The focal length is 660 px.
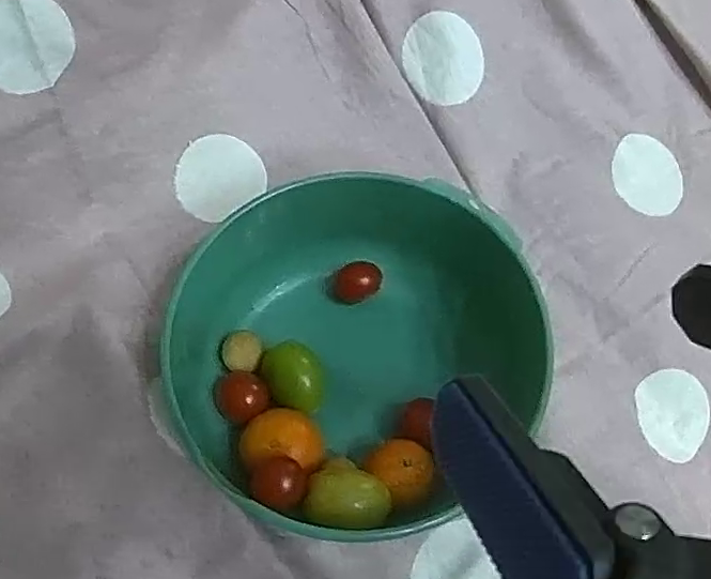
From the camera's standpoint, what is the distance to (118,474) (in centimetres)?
35.2

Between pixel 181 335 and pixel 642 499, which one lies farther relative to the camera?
pixel 642 499

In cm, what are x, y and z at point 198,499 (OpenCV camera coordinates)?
(-7.9, 11.5, 33.6)

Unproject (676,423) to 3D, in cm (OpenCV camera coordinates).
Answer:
(23.9, 10.1, 43.2)

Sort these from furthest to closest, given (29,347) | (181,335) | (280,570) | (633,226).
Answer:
(633,226), (29,347), (181,335), (280,570)

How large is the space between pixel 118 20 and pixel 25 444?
28.2 cm

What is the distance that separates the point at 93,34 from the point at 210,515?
30.2cm

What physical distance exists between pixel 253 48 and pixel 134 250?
0.178m

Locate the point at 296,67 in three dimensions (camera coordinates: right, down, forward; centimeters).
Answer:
(-4.1, -16.9, 48.4)

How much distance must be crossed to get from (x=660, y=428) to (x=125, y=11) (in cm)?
46.7

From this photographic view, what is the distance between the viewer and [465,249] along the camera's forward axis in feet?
1.307

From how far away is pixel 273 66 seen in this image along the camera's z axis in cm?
47.8

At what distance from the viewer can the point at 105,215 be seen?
438 mm

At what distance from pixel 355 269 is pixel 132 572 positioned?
228mm

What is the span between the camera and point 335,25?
48.0 centimetres

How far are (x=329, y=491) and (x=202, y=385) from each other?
103 mm

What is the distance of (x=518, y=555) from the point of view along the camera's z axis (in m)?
0.092

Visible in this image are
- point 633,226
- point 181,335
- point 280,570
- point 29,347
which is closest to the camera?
point 280,570

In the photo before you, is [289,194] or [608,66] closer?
[289,194]

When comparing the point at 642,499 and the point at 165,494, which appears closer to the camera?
the point at 165,494

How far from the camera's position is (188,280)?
0.345 metres

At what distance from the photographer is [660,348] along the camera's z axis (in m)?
0.452

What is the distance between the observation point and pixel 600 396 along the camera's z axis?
1.407ft
